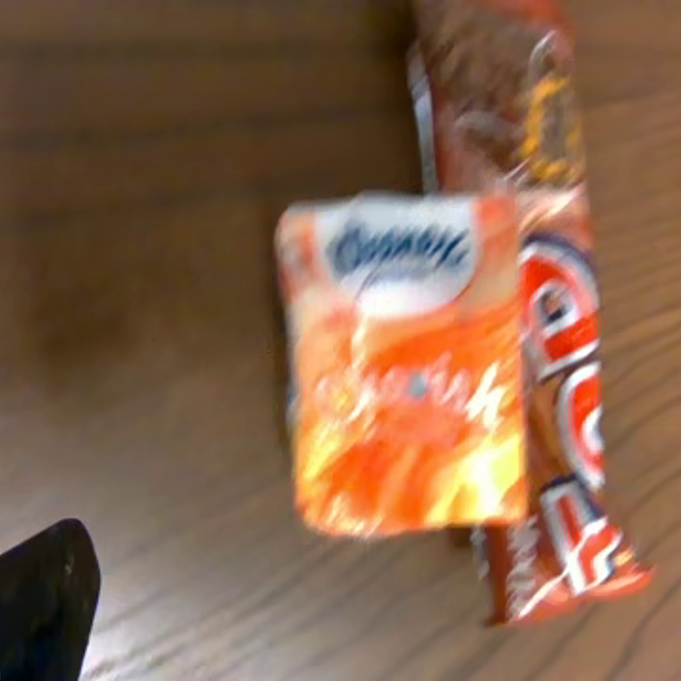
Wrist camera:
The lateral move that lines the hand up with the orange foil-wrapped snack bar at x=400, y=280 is 0.1 inches to the right.
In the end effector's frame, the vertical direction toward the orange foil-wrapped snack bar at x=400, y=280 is up.
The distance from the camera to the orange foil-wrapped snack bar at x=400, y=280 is 5.0 inches.
